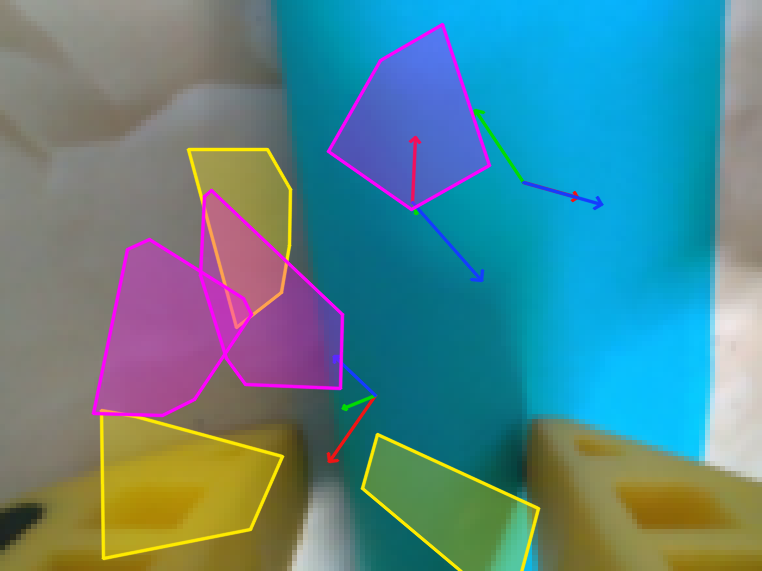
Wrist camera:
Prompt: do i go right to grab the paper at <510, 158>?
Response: Yes

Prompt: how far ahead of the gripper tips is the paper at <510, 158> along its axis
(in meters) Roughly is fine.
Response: About 0.02m

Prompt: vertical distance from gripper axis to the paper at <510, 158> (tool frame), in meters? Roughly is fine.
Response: Up by 0.04m

